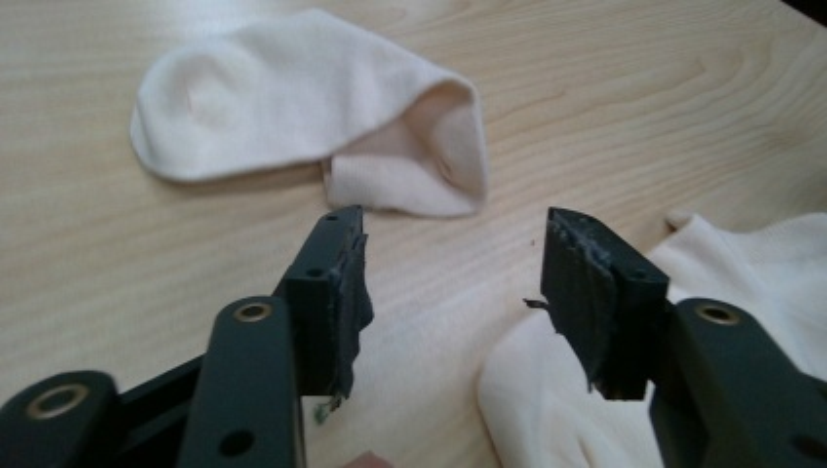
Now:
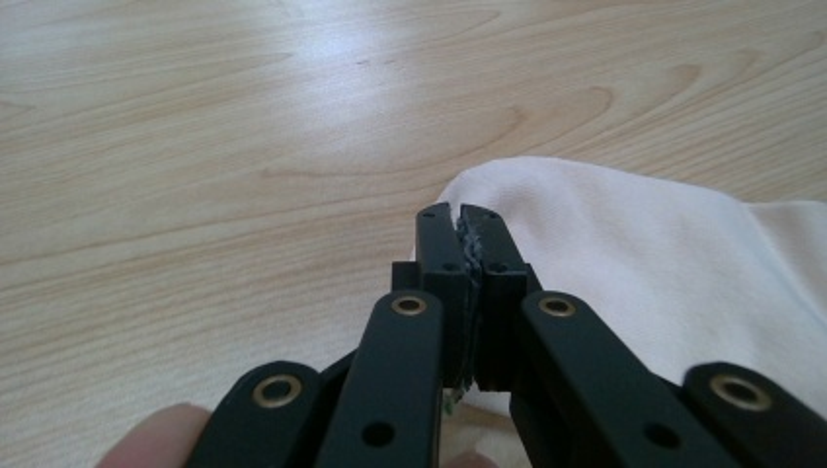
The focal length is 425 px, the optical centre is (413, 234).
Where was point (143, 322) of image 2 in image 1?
[41, 110]
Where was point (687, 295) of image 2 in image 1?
hidden
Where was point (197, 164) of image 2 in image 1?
[84, 30]
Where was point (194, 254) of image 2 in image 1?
[82, 78]
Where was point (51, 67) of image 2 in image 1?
out of view
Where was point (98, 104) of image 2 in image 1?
out of view
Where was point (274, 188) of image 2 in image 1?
[147, 46]
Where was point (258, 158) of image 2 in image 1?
[134, 30]
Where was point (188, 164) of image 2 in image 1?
[76, 29]
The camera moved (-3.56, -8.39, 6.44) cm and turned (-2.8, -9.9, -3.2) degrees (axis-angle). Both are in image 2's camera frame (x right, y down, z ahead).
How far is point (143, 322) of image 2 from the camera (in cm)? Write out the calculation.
In image 1: (41, 110)
Lens distortion: small
Corrected for the turn = (41, 110) rotated by (2.8, 9.9, 3.2) degrees = (157, 87)
Parallax in y = 87 - 322 = -235 px
Pixels from centre = 87 - 234 = -147 px
Depth = (focal length * move down - pixels from centre * move ahead) / parallax = (425 * (-8.39) - (-147) * 6.44) / (-235) = (-3565.75 - (-946.68)) / (-235) = -2619.07 / (-235) = 11.1 cm
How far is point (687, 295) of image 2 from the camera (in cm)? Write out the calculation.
In image 1: hidden, so can't triangulate
Depth ≈ 11.5 cm
